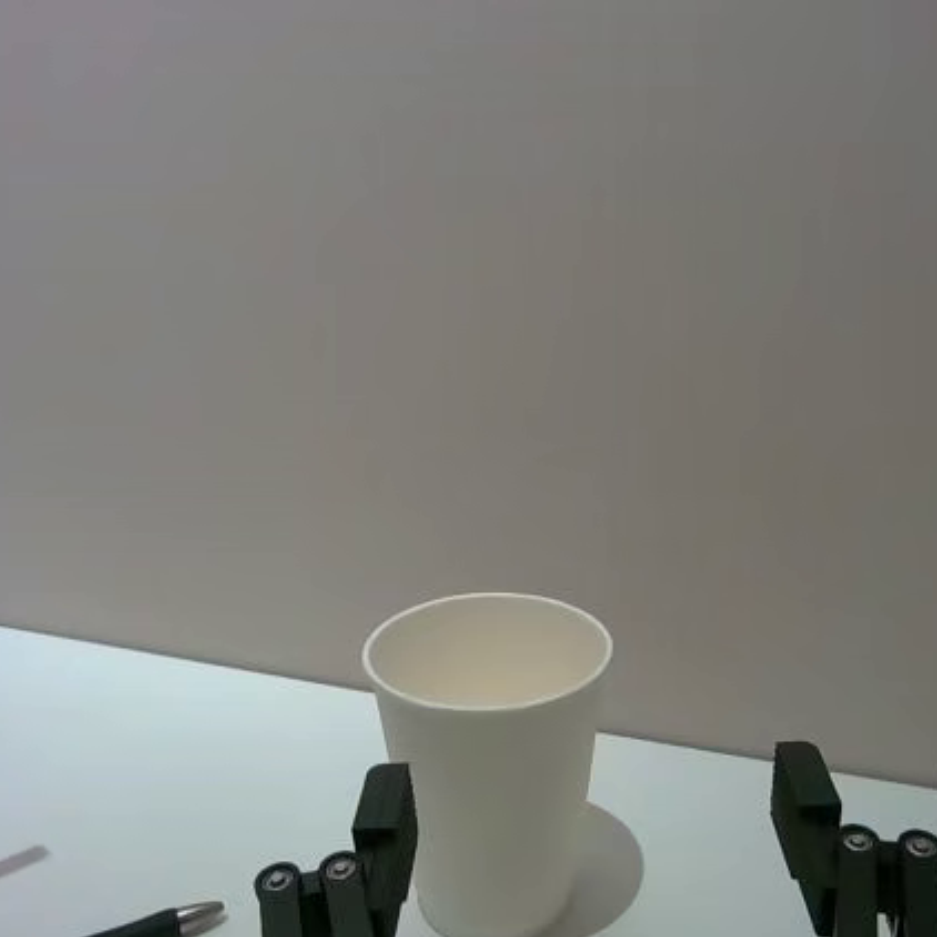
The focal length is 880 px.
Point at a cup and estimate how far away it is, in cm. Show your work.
Location: (485, 678)
Opposite edges: (473, 593), (550, 922)
Apparent size = √((550 - 473)² + (922 - 593)²) = 338 px
True size ≈ 13.1 cm
Depth = focal length · true size / apparent size = 880 · 13.1 / 338 = 34.1 cm
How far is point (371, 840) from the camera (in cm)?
14.7
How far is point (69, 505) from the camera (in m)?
0.513
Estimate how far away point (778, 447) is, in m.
0.381
